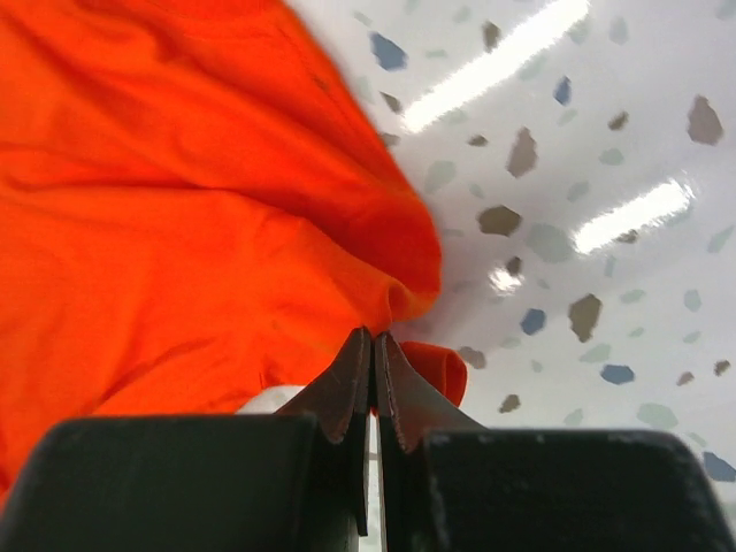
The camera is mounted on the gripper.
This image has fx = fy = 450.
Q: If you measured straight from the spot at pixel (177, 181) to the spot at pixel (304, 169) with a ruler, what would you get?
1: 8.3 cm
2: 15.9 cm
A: 1
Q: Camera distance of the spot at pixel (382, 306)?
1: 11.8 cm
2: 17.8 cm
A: 2
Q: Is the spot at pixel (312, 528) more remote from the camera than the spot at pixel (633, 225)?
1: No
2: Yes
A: 1
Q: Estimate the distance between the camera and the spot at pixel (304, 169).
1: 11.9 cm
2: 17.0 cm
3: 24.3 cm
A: 3
